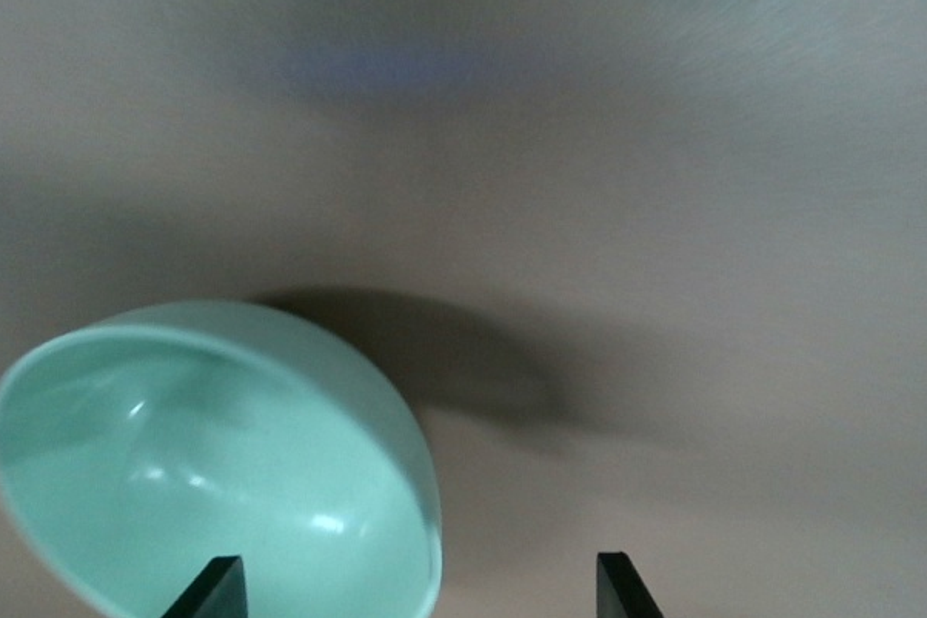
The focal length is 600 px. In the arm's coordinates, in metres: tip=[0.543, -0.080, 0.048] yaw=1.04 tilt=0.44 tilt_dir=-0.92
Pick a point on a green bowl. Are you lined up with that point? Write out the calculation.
Green bowl: pixel (167, 438)
Spot straight below the gripper: (426, 551)
Error right in the image ≈ -0.104 m
Error up in the image ≈ -0.003 m
Image right, in the arm's axes = (cos(yaw), sin(yaw)) = (cos(1.04), sin(1.04)) = (0.506, 0.862)
Image up, in the arm's axes = (-sin(yaw), cos(yaw)) = (-0.862, 0.506)
Move = error right * image right + error up * image up = -0.104 * (0.506, 0.862) + (-0.003) * (-0.862, 0.506) = (-0.050, -0.091) m
Target = tip + move = (0.543, -0.080) + (-0.050, -0.091) = (0.493, -0.171) m
Length of the move = sqrt((-0.050)^2 + (-0.091)^2) = 0.104 m
Lined up (within 0.02 m)? 0.104 >= 0.02, so no
